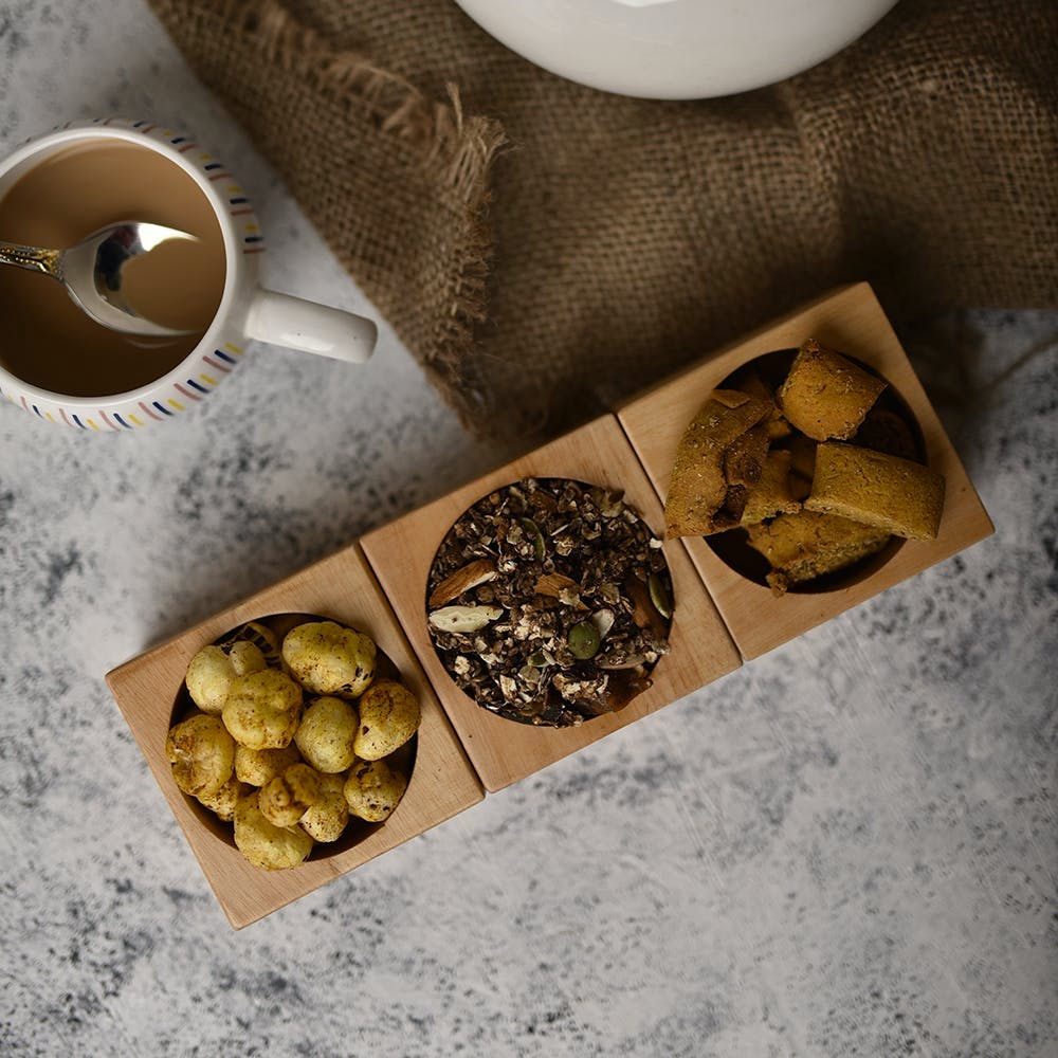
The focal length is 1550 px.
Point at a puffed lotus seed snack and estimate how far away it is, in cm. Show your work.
Pixel: (293, 739)
Endpoints: (172, 772), (418, 703)
Size in the image = sqrt((418 - 172)^2 + (772 - 703)^2) = 255 px
Physical size: about 7.5 cm
Depth = focal length * physical size / size in the image = 1550 * 7.5 / 255 = 45.6 cm
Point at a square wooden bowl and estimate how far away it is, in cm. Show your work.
Pixel: (339, 604)
Endpoints: (288, 579), (307, 890)
Size in the image = sqrt((307 - 288)^2 + (890 - 579)^2) = 312 px
Physical size: about 9.5 cm
Depth = focal length * physical size / size in the image = 1550 * 9.5 / 312 = 47.2 cm
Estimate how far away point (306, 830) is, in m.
0.46
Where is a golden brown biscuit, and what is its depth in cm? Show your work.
Pixel: (713, 464)
Endpoints: (687, 535), (745, 394)
Size in the image = sqrt((745 - 687)^2 + (535 - 394)^2) = 152 px
Physical size: about 4.5 cm
Depth = focal length * physical size / size in the image = 1550 * 4.5 / 152 = 45.9 cm
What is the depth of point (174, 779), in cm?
46.8
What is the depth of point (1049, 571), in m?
0.53
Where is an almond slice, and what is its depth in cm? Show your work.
Pixel: (463, 618)
Endpoints: (430, 621), (503, 612)
Size in the image = sqrt((503 - 430)^2 + (621 - 612)^2) = 74 px
Physical size: about 2.2 cm
Depth = focal length * physical size / size in the image = 1550 * 2.2 / 74 = 46.1 cm
